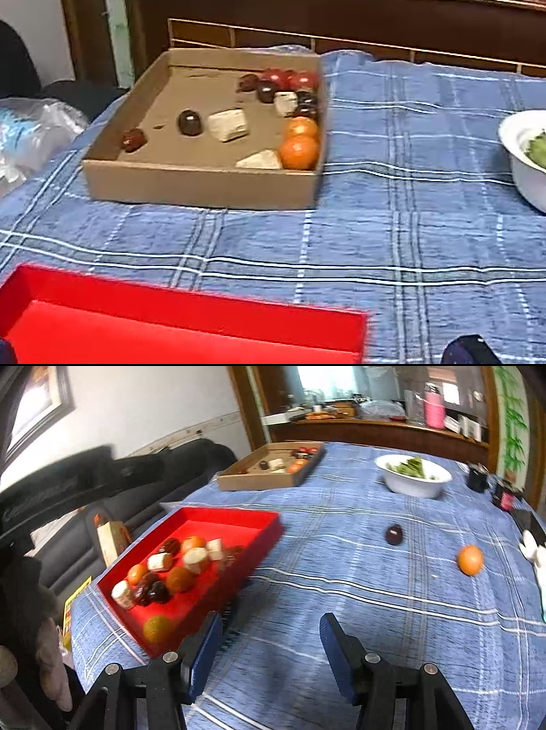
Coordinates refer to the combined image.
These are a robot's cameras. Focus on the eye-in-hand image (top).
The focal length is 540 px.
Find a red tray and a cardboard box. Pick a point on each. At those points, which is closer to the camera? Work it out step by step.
Red tray: pixel (181, 312), depth ≈ 32.8 cm
Cardboard box: pixel (203, 182), depth ≈ 44.3 cm
Compare the depths: 32.8 < 44.3
Closer to the camera: red tray
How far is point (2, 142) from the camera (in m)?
0.965
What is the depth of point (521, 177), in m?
0.414
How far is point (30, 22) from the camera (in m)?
1.523
